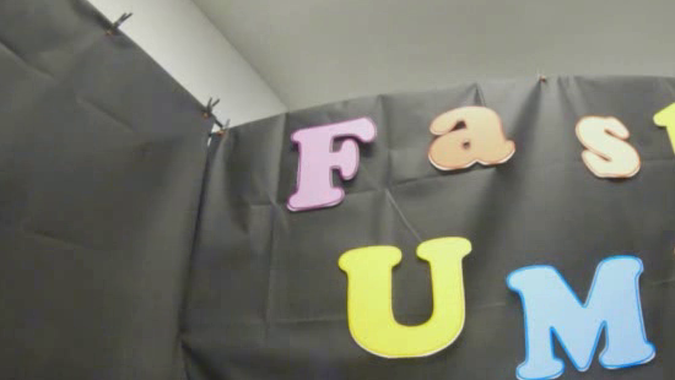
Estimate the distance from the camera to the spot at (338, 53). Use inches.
105.2 inches.

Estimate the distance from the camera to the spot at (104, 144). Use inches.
39.0 inches.

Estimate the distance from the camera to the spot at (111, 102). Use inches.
41.0 inches.

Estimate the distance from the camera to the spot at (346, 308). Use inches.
37.8 inches.

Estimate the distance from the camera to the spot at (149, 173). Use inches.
44.6 inches.

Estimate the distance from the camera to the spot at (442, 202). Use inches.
41.8 inches.

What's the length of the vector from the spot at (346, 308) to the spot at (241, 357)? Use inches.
13.4 inches.

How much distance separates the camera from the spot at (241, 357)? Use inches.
37.8 inches.

